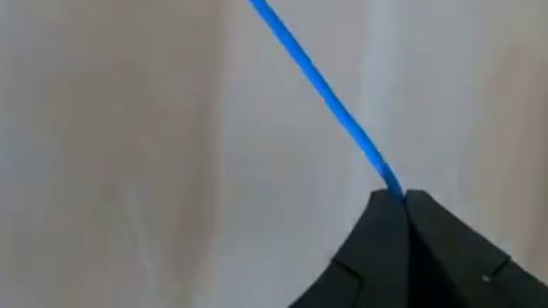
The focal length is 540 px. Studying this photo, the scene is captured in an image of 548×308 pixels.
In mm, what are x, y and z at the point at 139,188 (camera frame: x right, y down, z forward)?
(-31, 8, 135)

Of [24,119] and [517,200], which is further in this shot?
[517,200]

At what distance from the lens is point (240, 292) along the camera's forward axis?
144 mm

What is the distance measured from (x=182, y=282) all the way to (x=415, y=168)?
71mm

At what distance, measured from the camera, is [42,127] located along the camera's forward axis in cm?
12.8

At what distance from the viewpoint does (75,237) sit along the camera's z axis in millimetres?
132

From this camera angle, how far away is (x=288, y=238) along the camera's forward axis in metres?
0.146

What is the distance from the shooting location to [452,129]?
0.518 feet

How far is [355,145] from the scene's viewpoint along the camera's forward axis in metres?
0.150

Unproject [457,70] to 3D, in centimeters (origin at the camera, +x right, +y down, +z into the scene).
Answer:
(5.5, -2.5, 15.7)

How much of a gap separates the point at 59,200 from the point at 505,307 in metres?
0.102

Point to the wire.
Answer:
(265,10)

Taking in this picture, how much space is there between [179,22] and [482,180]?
3.97 inches

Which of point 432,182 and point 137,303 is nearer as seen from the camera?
point 137,303

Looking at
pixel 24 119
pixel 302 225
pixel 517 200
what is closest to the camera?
pixel 24 119

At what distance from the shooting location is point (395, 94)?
15.2 cm

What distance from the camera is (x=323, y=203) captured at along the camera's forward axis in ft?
0.487

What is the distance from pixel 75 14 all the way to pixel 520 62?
12.8 cm
